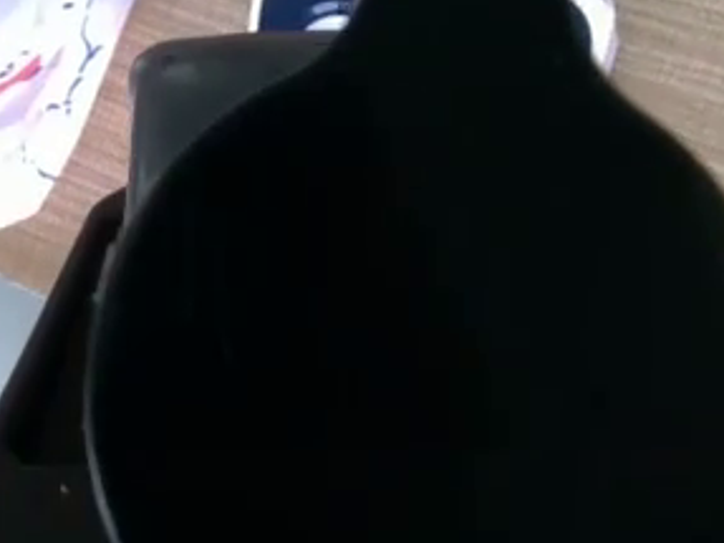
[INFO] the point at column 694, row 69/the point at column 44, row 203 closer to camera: The point at column 694, row 69.
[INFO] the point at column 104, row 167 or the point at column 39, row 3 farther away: The point at column 104, row 167.
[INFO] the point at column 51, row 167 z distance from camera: 30.2 centimeters.
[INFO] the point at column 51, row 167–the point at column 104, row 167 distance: 2.0 centimeters.
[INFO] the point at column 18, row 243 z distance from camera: 31.8 centimeters.
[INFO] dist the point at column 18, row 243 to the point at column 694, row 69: 24.5 centimeters.
